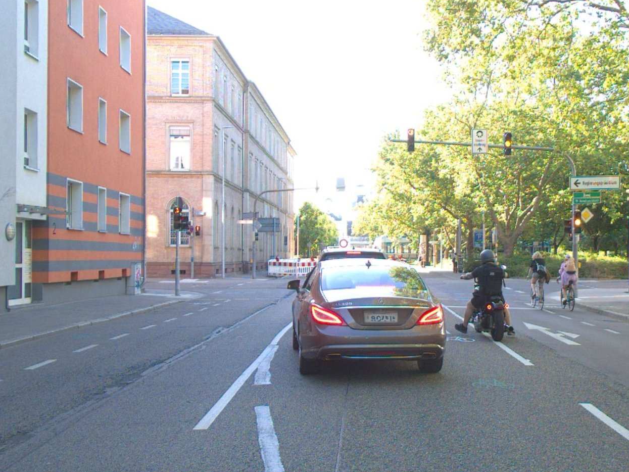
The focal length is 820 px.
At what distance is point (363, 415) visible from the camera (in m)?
7.76

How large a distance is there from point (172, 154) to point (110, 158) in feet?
71.6

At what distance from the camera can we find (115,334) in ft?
53.4

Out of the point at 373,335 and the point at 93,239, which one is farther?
the point at 93,239

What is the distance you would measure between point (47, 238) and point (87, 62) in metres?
5.84

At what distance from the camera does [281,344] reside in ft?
46.1

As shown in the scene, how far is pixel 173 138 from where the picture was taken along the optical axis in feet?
163

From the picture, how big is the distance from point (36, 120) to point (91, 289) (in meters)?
6.20

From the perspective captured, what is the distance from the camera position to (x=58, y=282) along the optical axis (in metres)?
23.1

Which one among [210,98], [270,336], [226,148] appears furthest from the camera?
[226,148]

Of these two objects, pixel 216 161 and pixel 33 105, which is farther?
pixel 216 161

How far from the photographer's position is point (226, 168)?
54396mm

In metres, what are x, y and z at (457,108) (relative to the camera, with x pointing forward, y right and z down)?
(53.94, 9.52, -8.10)

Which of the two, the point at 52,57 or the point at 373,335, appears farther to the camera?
the point at 52,57

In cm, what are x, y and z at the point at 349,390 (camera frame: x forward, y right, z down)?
(921, 40, 167)

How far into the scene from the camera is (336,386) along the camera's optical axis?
9.38 m

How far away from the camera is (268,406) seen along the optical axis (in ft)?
27.1

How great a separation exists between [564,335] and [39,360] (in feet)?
31.2

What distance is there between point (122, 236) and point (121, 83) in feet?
16.5

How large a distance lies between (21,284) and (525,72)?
15.1 m

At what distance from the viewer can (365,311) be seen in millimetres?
9392

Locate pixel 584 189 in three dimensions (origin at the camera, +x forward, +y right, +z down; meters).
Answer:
(29.96, 10.11, -1.67)

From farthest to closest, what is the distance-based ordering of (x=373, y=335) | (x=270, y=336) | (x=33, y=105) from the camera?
(x=33, y=105), (x=270, y=336), (x=373, y=335)
